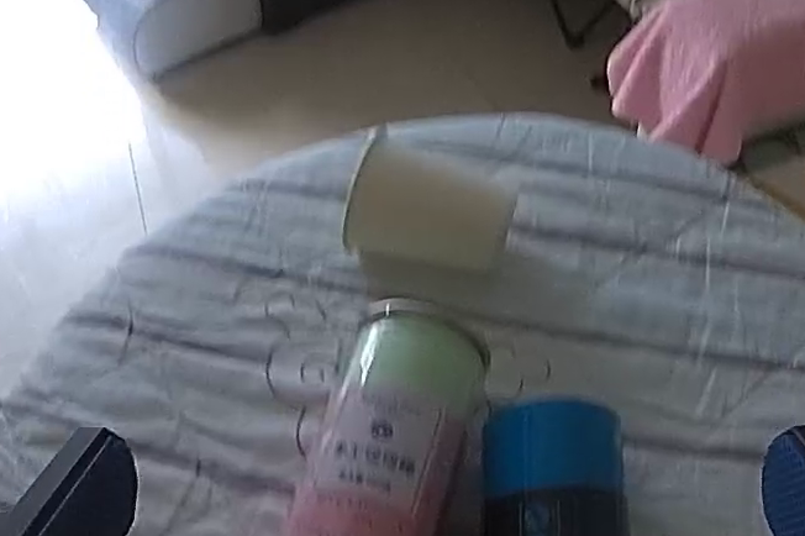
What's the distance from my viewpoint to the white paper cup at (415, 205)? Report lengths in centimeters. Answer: 41.2 cm
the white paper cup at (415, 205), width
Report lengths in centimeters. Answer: 5.9 cm
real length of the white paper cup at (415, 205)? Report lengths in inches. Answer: 3.5 in
